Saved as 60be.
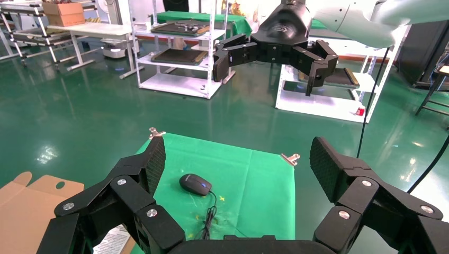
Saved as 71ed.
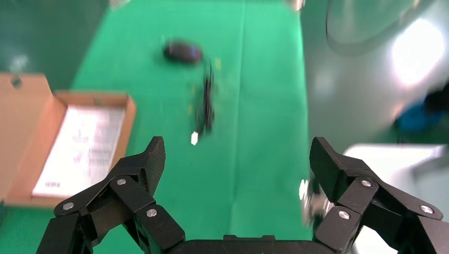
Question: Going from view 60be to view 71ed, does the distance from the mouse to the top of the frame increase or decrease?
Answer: decrease

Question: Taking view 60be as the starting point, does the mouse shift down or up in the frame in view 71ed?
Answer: up

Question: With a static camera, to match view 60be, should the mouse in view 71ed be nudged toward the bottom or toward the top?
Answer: toward the bottom

